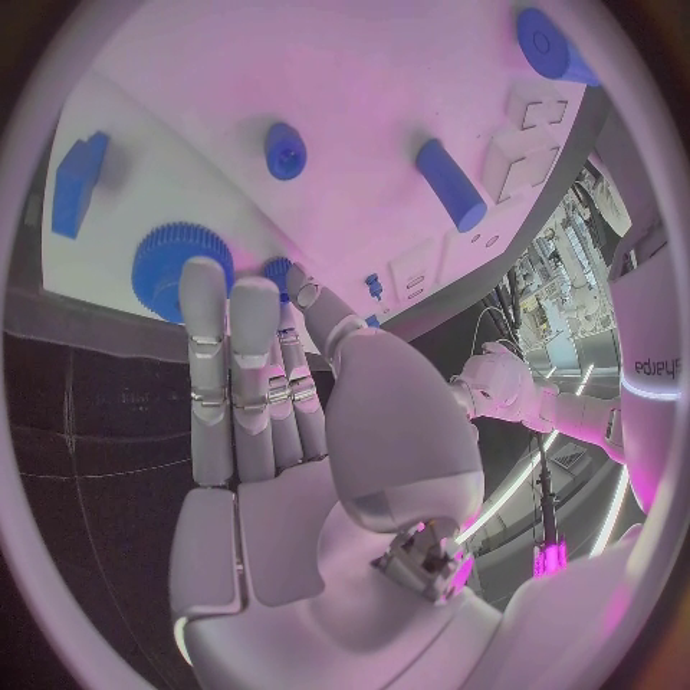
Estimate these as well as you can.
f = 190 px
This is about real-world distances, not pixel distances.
Going straight from pixel (337, 233) to pixel (397, 240) covers 6.7 centimeters.
Going straight from pixel (279, 158) to pixel (184, 339) covers 17.7 centimeters.
Going straight from pixel (327, 210) to pixel (240, 203) covers 4.5 centimeters.
From the lens, pixel (397, 240) is about 15.3 centimeters away.
Taking pixel (327, 210) as the reference, pixel (281, 275) is farther away by 2.6 centimeters.
Of pixel (337, 233) and pixel (279, 158), the camera is closer to pixel (279, 158).
Pixel (240, 203) appears at a camera distance of 7.8 centimeters.
Relative to the camera, pixel (184, 339) sits at a depth of 15.6 centimeters.
